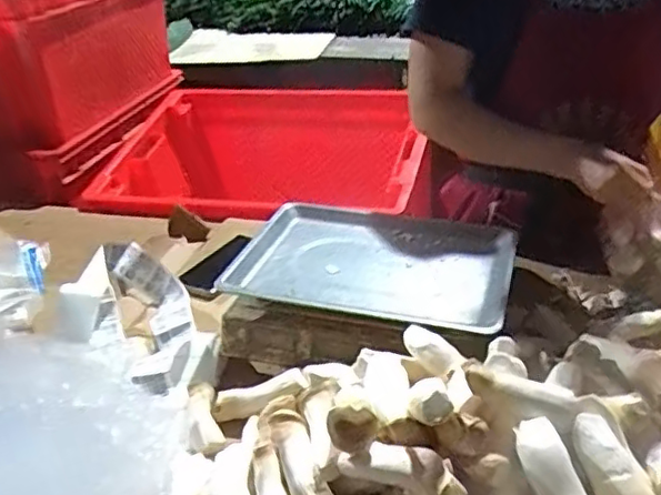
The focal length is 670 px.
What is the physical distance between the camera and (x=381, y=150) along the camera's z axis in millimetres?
1664

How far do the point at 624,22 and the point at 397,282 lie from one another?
477 mm

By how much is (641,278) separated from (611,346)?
0.269 m

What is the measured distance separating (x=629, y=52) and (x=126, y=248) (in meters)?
0.763

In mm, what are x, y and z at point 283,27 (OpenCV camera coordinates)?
(-187, -895, 2758)

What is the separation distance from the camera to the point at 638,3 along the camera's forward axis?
0.893 m

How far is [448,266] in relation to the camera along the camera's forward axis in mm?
845

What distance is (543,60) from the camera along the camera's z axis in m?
0.943

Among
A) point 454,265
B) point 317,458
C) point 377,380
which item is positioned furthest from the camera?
point 454,265

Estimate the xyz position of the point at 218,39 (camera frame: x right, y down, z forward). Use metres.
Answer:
(-0.426, -0.796, 2.612)

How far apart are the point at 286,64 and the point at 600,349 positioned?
6.429 ft

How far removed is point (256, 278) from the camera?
844 mm

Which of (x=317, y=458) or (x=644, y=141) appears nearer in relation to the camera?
(x=317, y=458)

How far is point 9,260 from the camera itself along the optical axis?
98.7 centimetres

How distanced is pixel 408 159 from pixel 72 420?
0.810m

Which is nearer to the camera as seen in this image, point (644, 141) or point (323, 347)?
point (323, 347)

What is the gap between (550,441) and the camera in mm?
508

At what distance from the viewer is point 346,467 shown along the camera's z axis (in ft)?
1.823

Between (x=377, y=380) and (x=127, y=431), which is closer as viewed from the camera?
(x=127, y=431)

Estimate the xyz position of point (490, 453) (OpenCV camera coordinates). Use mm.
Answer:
(131, 169, 538)

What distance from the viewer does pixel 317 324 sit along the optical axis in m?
0.774

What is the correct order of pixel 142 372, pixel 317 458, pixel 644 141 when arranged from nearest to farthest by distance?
pixel 317 458, pixel 142 372, pixel 644 141

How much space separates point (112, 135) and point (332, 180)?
0.567 m
